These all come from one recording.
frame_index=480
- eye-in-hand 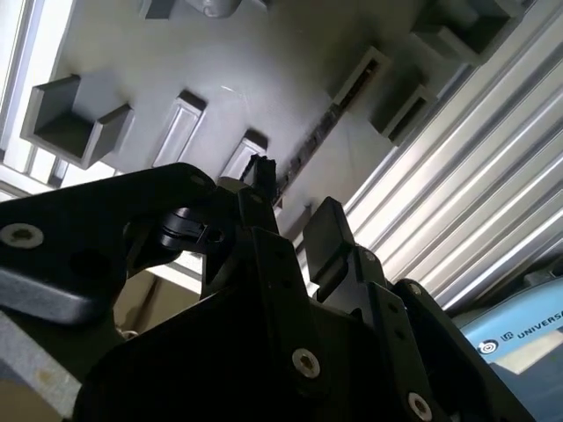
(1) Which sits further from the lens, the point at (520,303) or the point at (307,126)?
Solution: The point at (520,303).
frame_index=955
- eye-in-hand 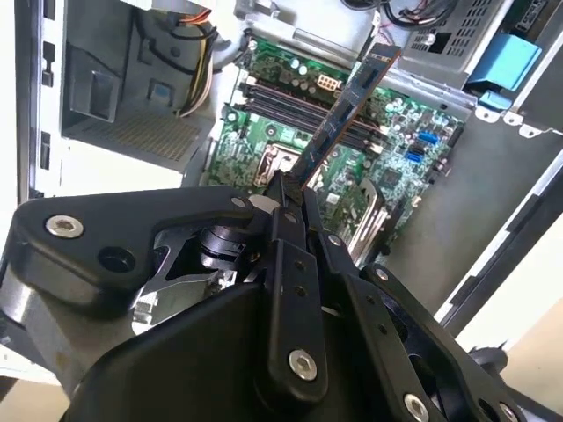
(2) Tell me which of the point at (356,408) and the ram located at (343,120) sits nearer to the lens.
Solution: The point at (356,408).
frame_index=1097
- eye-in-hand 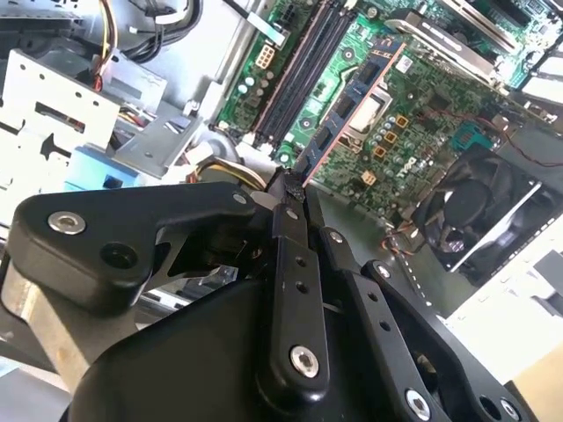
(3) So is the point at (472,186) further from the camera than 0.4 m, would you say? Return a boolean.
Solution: False
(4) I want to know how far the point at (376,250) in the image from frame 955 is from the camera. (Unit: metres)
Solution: Around 0.442 m.
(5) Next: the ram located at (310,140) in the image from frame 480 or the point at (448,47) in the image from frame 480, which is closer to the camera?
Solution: The point at (448,47) in the image from frame 480.
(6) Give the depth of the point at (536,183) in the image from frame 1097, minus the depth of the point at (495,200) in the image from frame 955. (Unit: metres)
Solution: -0.062 m.
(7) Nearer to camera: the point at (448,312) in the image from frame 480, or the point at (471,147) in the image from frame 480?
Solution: The point at (471,147) in the image from frame 480.
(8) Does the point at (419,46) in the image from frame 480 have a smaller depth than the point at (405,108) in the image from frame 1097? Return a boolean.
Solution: True
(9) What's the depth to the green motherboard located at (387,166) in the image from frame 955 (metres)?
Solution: Around 0.392 m.
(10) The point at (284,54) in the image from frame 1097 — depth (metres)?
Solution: Around 0.322 m.
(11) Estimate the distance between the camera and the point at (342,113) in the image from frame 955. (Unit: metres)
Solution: Around 0.152 m.
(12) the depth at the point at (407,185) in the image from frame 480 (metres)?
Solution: Around 0.258 m.
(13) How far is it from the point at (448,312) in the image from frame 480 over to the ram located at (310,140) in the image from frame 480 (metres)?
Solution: Around 0.217 m.
